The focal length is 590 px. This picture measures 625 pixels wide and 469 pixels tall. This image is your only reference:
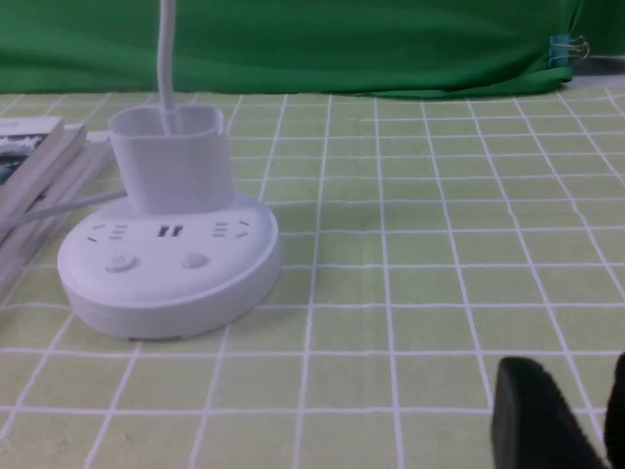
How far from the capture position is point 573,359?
0.32 m

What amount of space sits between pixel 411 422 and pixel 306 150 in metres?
0.30

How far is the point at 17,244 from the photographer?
418 mm

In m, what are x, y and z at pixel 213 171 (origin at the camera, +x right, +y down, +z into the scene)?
(-0.063, -0.040, 0.383)

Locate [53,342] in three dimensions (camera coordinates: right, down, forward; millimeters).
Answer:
(-146, 61, 344)

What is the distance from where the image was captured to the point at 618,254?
398 millimetres

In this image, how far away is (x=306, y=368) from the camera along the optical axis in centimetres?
32.2

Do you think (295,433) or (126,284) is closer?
(295,433)

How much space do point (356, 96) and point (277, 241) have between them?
1.015ft

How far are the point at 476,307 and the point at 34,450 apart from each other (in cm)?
24.8

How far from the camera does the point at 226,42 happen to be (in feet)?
2.08

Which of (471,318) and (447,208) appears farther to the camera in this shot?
(447,208)

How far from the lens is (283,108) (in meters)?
0.61

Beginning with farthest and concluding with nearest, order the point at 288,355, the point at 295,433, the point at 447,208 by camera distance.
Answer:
the point at 447,208
the point at 288,355
the point at 295,433

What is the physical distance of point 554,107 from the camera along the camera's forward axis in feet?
1.98

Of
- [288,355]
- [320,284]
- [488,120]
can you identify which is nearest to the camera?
[288,355]

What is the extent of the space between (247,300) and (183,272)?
1.62 inches

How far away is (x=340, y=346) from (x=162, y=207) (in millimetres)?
152

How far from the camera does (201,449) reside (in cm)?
28.3

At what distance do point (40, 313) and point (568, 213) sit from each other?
0.37 m

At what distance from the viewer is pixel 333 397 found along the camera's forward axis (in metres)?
0.30

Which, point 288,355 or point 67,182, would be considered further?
point 67,182

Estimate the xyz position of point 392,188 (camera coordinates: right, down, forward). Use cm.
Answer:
(6.6, -3.8, 47.9)
